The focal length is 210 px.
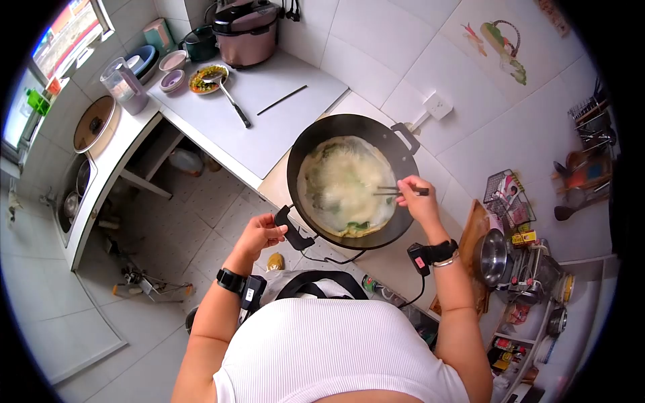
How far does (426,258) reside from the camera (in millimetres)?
347

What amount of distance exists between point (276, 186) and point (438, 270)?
510mm

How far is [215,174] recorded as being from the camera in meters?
1.31

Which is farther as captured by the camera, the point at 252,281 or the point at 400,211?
the point at 400,211

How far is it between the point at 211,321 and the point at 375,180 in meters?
0.53

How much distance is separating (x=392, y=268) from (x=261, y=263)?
34.13 inches

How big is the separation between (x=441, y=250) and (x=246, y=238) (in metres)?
0.37

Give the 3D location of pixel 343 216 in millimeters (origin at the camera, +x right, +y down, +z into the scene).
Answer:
(84, 24, 534)

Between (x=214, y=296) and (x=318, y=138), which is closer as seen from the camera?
(x=214, y=296)

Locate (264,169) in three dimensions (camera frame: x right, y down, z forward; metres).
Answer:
(-0.153, -0.125, 0.662)

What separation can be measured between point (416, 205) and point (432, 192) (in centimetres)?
4.5

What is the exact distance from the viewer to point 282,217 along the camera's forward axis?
43.5cm

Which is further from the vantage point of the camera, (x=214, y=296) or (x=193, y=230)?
(x=193, y=230)

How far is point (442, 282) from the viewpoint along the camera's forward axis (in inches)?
13.05

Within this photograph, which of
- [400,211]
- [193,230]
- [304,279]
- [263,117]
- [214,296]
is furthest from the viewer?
[193,230]

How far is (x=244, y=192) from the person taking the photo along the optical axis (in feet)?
4.29

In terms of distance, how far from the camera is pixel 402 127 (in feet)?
1.71

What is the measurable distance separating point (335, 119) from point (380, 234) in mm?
393

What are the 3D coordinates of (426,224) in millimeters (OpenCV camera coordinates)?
(222, 34, 353)

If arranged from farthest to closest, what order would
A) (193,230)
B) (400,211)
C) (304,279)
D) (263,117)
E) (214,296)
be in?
(193,230)
(263,117)
(400,211)
(304,279)
(214,296)

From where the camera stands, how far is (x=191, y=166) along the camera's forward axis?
3.772 feet

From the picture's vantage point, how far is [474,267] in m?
0.64

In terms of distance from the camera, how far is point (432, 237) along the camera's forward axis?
344mm
